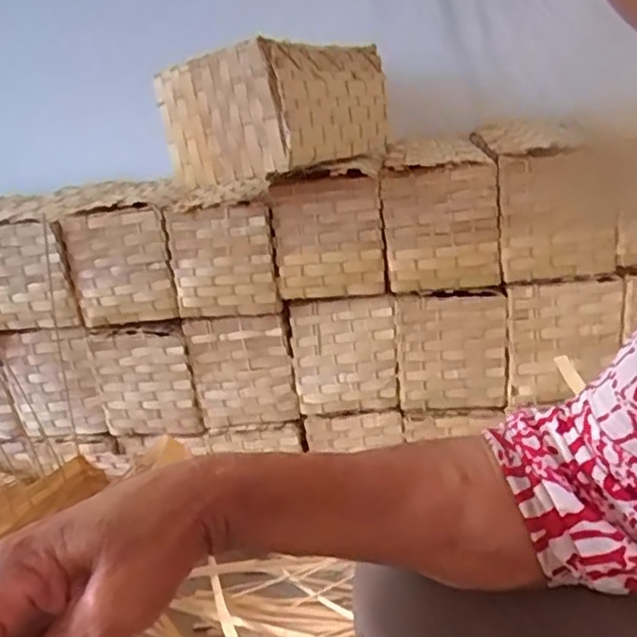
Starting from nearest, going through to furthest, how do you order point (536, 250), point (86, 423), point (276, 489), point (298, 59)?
point (276, 489) → point (298, 59) → point (536, 250) → point (86, 423)

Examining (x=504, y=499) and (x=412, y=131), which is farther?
(x=412, y=131)

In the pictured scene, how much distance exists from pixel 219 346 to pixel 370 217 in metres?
0.361

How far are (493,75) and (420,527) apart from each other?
4.371 feet

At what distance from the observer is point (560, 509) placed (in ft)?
1.088

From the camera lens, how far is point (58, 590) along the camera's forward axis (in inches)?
10.26

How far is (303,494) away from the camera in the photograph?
0.315 metres

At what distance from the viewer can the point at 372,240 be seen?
1080mm

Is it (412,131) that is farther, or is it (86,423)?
(412,131)

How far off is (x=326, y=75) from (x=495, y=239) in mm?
374

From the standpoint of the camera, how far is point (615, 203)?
1026 millimetres

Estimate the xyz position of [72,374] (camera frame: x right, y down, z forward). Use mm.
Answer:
(-467, 107, 1255)

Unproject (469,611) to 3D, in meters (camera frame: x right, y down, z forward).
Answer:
(0.082, 0.159, 0.357)

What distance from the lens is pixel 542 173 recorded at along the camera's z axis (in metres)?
1.021

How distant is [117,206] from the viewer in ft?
3.679

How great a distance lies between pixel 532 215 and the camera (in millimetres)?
1041

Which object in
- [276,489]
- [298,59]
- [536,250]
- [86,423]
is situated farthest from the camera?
[86,423]

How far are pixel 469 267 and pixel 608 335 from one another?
0.833 ft

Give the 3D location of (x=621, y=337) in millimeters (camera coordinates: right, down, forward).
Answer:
(494, 30, 1073)

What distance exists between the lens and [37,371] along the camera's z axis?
126.2cm

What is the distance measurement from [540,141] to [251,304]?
23.67 inches

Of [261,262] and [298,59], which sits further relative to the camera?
[261,262]

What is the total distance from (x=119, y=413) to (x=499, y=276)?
0.739m
